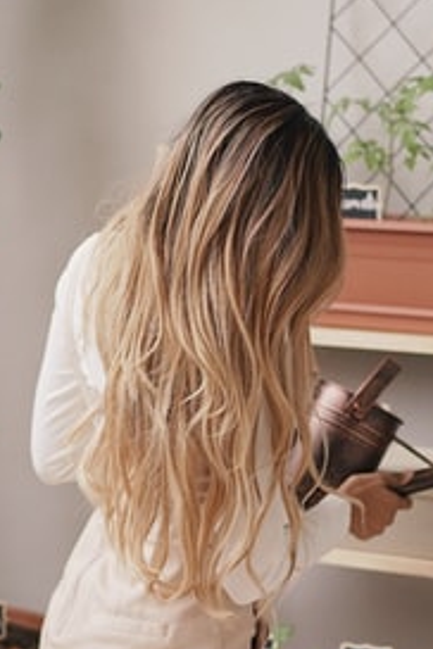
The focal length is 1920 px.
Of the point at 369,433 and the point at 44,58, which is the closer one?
the point at 369,433

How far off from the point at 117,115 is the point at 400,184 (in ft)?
1.83

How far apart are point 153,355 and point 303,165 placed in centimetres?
31

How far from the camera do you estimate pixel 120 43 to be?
11.4 ft

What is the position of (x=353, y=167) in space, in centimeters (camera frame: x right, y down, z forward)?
(24, -27, 330)

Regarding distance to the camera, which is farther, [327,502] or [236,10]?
[236,10]

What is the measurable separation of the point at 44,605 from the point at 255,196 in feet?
4.73

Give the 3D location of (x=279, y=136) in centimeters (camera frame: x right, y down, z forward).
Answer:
(8, -24, 243)

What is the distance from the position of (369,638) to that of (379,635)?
18mm

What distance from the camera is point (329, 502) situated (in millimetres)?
2690

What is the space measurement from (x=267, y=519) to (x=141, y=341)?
11.5 inches

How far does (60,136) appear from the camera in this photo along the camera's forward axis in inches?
139

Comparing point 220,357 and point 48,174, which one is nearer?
point 220,357

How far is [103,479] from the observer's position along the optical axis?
2514 mm

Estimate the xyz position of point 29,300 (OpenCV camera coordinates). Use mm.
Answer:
(-349, -45, 3598)

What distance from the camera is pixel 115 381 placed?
2.48 metres

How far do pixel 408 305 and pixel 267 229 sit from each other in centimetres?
62

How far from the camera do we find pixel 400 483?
280 cm

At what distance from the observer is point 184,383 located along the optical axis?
2459mm

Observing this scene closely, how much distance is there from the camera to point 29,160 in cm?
358

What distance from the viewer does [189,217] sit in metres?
2.44
